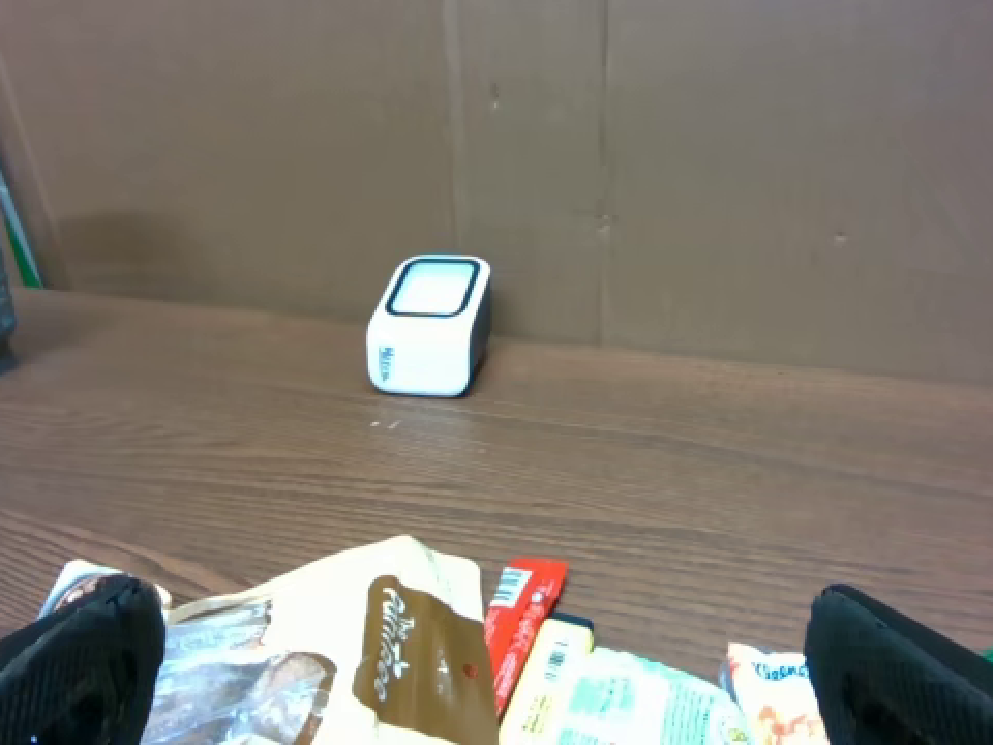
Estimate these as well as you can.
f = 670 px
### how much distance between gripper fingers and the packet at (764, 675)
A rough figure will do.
My estimate: 22 centimetres.

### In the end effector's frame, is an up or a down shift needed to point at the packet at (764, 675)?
Move the gripper down.

